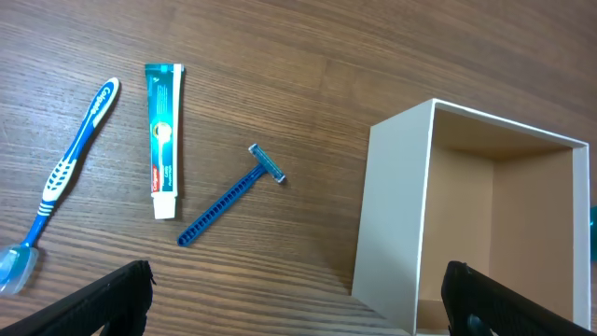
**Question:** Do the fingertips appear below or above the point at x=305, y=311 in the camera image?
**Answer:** above

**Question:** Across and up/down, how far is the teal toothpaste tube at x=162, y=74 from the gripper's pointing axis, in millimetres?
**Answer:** left: 126 millimetres; up: 28 millimetres

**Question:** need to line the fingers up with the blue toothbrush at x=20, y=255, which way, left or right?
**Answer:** left

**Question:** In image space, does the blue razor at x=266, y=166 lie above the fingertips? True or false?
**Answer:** true

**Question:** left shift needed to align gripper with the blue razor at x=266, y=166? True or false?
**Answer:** true

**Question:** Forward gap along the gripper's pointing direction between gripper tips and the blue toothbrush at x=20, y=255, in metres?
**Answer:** 0.105 metres

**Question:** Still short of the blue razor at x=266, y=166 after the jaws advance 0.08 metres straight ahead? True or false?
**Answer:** true

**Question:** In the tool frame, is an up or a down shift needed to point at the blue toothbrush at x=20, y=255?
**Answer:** down

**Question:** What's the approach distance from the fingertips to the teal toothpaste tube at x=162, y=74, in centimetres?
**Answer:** 21.8 centimetres

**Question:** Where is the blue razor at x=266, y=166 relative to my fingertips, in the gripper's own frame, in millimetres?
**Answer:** left: 31 millimetres; down: 53 millimetres; forward: 190 millimetres

